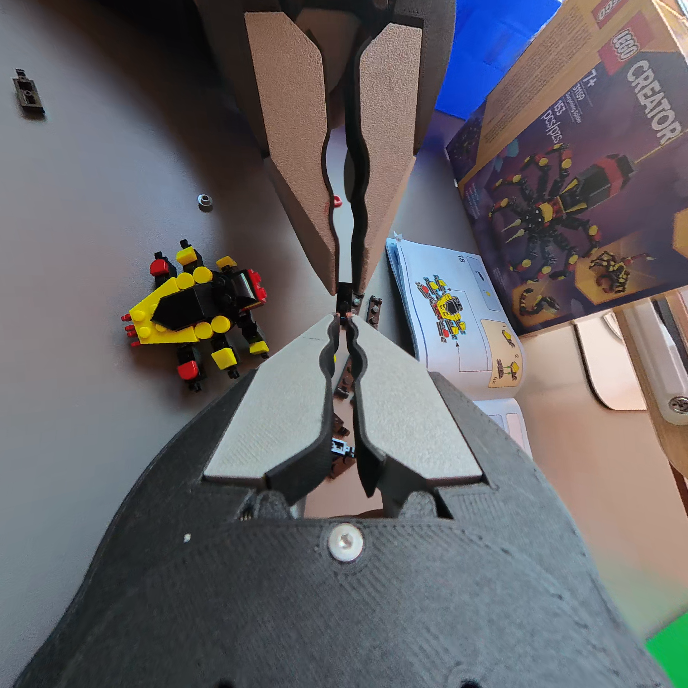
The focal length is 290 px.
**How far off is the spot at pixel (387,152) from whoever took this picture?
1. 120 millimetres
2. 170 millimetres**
1.

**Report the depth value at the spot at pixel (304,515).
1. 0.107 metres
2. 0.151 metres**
2.

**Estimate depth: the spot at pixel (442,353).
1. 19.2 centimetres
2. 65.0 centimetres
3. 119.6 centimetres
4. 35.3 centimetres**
1.

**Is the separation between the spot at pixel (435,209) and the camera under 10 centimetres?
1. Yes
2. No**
2.

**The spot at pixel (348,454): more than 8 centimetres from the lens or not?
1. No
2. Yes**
2.

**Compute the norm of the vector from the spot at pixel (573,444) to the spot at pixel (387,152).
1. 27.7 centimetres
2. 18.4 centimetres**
1.

